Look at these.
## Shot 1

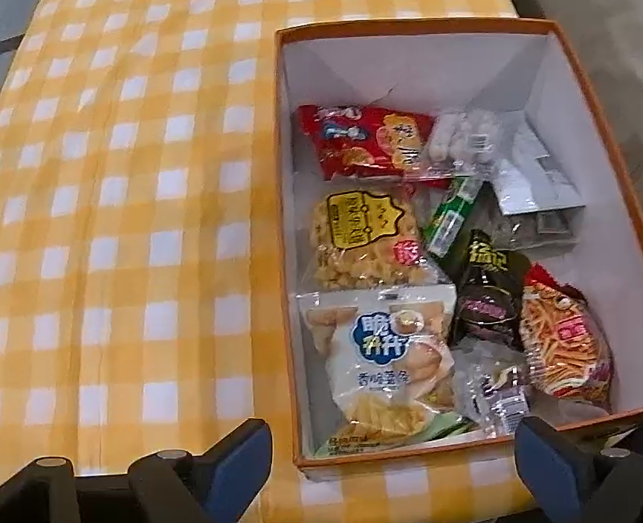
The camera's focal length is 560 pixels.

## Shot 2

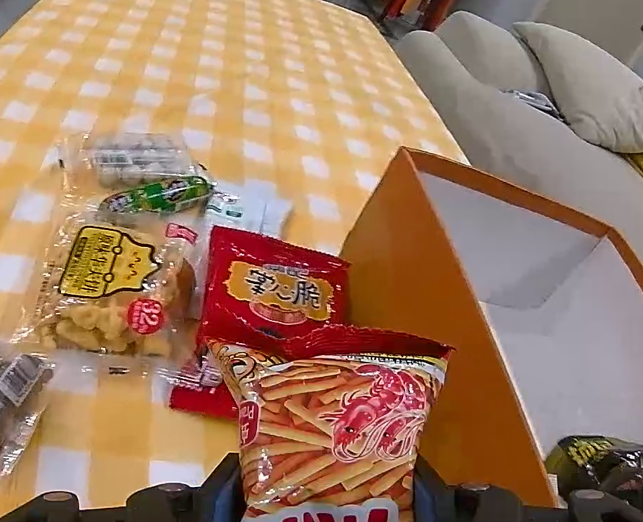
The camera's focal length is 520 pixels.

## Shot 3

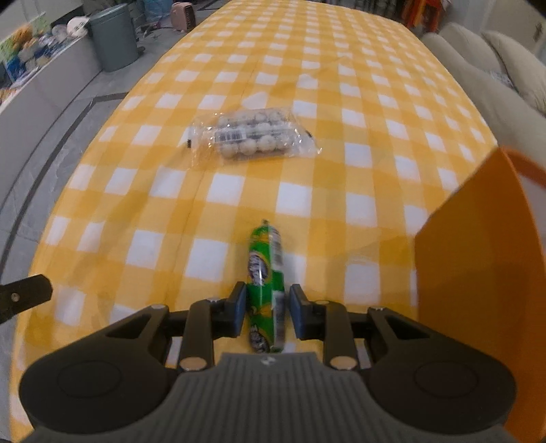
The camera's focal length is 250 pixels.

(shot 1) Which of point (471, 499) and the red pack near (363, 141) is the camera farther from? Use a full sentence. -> Between point (471, 499) and the red pack near (363, 141), the object deeper in the scene is the red pack near (363, 141).
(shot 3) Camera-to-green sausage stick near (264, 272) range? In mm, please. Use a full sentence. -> The distance from the camera to the green sausage stick near (264, 272) is 131 mm.
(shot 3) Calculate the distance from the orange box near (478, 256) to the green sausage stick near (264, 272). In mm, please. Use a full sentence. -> Taking depth into account, the orange box near (478, 256) and the green sausage stick near (264, 272) are 124 mm apart.
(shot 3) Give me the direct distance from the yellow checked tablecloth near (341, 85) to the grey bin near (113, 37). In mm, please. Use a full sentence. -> The grey bin near (113, 37) lies at a distance from the yellow checked tablecloth near (341, 85) of about 1461 mm.
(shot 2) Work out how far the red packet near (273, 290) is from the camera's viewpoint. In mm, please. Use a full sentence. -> Relative to the camera, the red packet near (273, 290) sits at a depth of 303 mm.
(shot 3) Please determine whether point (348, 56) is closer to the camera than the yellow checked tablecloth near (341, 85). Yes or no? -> no
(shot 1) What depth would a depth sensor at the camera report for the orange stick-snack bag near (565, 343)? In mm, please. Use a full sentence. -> Along the camera's viewing axis, the orange stick-snack bag near (565, 343) is 324 mm out.
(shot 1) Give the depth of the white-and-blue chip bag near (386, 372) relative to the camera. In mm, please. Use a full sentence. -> Looking through the camera, the white-and-blue chip bag near (386, 372) is about 346 mm away.
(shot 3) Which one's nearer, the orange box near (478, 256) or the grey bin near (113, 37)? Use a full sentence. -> In the comparison between the orange box near (478, 256) and the grey bin near (113, 37), the closer to the camera is the orange box.
